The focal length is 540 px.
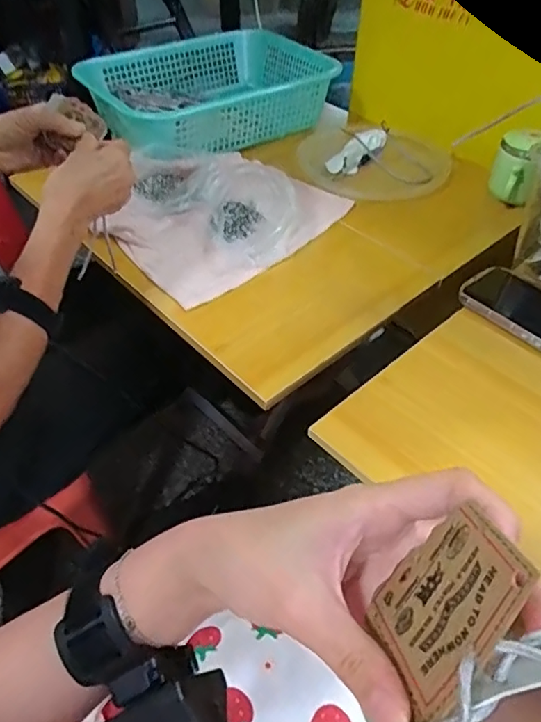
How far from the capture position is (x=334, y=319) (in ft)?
2.062

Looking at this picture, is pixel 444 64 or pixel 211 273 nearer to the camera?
pixel 211 273

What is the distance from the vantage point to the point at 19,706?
10.42 inches

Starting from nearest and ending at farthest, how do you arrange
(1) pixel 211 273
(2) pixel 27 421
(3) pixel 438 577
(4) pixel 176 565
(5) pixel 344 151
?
(3) pixel 438 577 → (4) pixel 176 565 → (2) pixel 27 421 → (1) pixel 211 273 → (5) pixel 344 151

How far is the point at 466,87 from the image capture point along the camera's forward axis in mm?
923

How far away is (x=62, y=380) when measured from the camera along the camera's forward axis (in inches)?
22.48

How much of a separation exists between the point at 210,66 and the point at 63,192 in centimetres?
71.5

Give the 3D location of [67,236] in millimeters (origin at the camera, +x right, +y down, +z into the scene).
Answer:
(-188, -115, 497)

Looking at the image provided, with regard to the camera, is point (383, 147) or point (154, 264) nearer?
point (154, 264)

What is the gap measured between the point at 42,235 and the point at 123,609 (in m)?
0.354

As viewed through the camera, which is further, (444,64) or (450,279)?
(444,64)

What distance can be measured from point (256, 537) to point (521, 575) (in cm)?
10.4

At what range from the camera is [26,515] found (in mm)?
645

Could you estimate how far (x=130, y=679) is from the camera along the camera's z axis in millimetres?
261

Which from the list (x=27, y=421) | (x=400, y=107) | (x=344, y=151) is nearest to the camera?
(x=27, y=421)

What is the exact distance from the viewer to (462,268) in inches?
27.55

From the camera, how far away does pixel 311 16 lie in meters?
1.792

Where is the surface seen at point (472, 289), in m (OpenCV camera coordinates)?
(0.228, -0.080, 0.607)

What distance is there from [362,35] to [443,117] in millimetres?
202

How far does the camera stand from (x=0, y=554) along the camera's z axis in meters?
0.642

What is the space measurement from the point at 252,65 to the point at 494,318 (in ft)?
2.654

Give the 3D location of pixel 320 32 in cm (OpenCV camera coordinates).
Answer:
(16.4, -108.3, 177.2)

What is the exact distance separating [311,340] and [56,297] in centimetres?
26.9
